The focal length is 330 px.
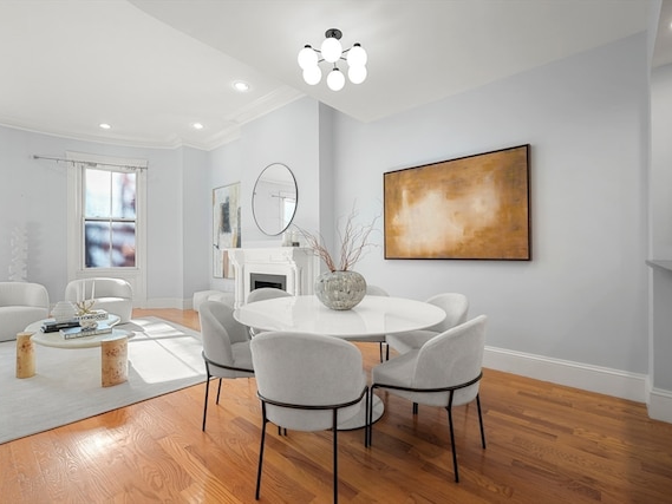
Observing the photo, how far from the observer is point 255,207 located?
4640 millimetres

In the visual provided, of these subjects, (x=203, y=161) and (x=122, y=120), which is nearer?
(x=122, y=120)

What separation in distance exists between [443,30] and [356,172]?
1.84 meters

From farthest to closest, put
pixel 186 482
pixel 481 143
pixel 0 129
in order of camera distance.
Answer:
1. pixel 0 129
2. pixel 481 143
3. pixel 186 482

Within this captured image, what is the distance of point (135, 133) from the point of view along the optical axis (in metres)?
5.83

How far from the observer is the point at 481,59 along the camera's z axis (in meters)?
2.54

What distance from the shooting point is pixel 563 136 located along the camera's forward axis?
2.53 metres

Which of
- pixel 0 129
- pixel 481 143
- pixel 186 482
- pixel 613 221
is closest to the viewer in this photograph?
pixel 186 482

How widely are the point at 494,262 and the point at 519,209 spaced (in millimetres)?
494

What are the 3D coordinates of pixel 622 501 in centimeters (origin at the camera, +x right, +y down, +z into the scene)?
(120, 104, 136)

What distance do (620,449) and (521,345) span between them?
1.06 meters

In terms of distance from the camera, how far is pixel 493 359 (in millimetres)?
2883

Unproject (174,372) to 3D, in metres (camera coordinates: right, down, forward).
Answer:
(-1.42, 1.06, 2.93)

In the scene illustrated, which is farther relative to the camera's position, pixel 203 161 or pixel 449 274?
pixel 203 161

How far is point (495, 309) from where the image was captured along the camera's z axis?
9.46 ft

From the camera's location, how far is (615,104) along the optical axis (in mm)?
2312

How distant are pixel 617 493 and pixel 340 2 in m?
2.88

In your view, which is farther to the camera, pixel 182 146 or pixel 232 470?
pixel 182 146

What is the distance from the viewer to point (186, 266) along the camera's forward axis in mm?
6135

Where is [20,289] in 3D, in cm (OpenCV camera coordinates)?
(-410, 49, 440)

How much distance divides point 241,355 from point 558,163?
270cm

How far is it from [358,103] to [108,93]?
330 centimetres

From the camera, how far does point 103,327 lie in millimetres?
2881
